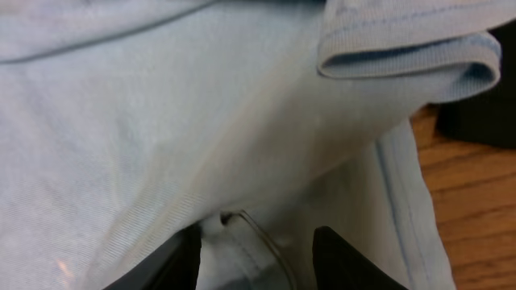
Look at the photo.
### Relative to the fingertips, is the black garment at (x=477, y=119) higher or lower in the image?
higher

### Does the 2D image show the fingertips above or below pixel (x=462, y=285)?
above

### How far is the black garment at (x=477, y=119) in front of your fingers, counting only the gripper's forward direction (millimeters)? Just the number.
20

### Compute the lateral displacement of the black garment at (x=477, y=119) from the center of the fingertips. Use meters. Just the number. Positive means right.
0.083

